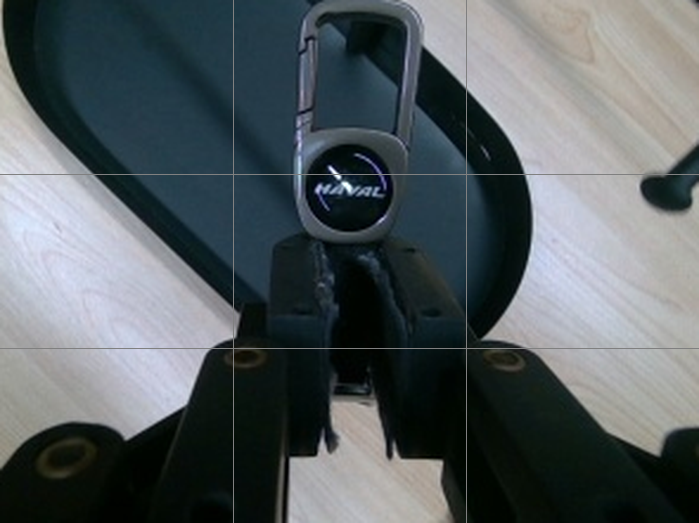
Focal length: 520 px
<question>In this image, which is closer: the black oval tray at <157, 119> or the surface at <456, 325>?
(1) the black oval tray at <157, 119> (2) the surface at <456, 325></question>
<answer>(2)</answer>
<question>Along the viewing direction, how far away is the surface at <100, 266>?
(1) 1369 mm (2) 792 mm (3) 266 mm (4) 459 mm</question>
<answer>(3)</answer>
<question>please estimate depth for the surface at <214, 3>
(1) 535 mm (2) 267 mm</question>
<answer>(2)</answer>
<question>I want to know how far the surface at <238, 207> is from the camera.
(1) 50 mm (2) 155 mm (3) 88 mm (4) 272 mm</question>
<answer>(4)</answer>
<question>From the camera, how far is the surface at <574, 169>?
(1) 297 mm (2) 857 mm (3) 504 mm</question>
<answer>(1)</answer>
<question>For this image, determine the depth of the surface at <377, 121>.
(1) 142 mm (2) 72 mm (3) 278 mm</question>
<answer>(3)</answer>
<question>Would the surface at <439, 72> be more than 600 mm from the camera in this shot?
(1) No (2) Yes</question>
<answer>(1)</answer>
